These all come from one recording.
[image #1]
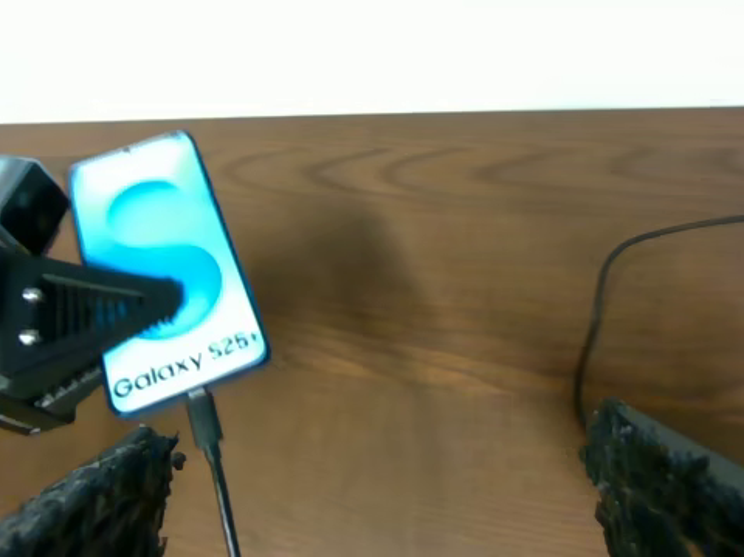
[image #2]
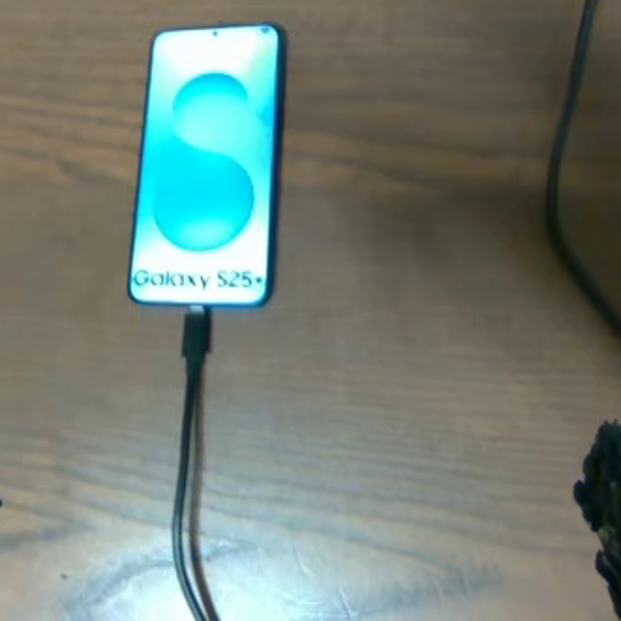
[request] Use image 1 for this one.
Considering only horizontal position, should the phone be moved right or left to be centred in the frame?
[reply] Right
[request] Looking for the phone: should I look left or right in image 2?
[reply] Left
